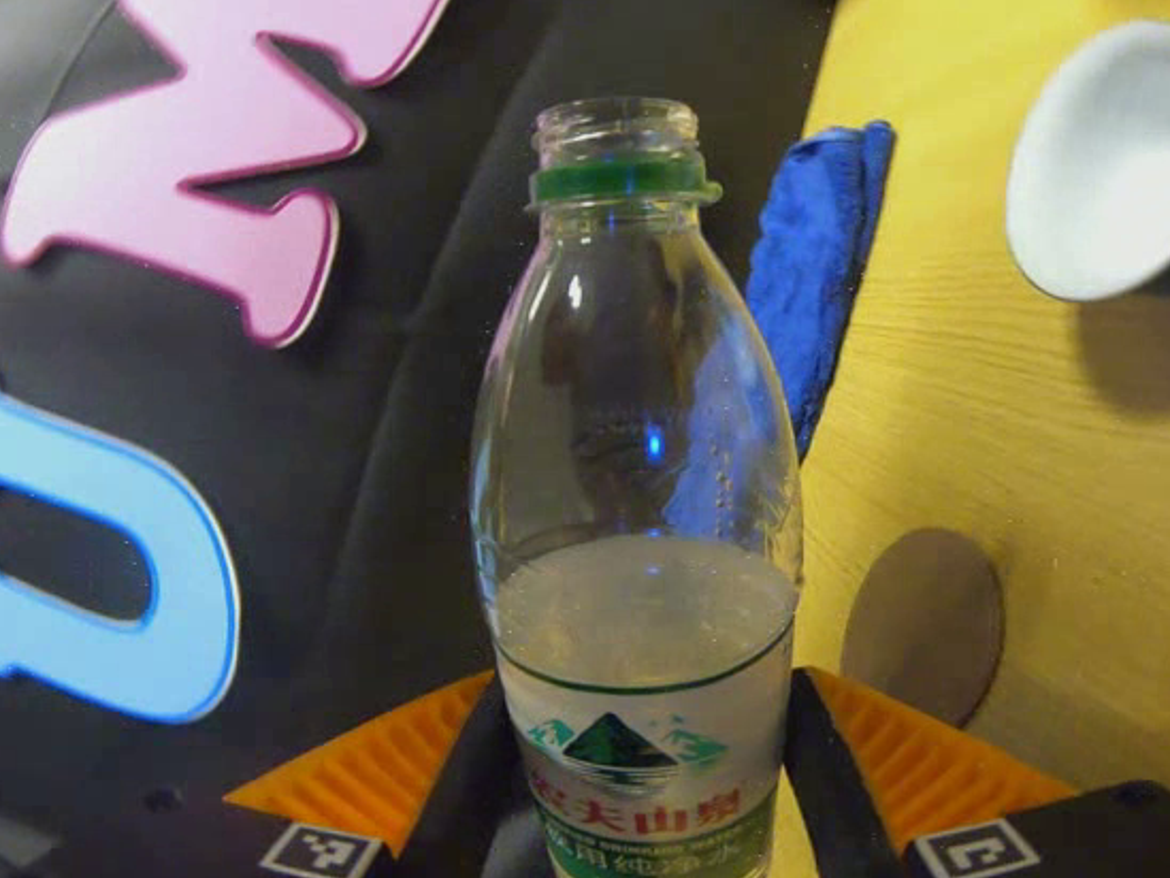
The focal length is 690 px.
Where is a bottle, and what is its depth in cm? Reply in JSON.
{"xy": [636, 463], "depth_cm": 9.8}
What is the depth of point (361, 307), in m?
0.440
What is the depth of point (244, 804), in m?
0.071
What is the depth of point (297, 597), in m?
0.443
